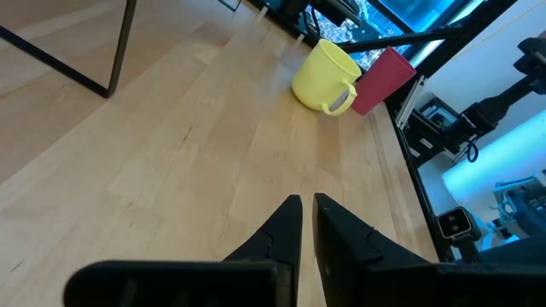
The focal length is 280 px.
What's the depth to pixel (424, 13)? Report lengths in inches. 126.2
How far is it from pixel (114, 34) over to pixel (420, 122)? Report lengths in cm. 86.1
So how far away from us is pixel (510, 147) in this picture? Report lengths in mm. 2181
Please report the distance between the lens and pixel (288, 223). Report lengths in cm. 7.7
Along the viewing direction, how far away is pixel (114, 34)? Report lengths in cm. 32.6
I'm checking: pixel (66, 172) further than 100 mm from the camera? yes
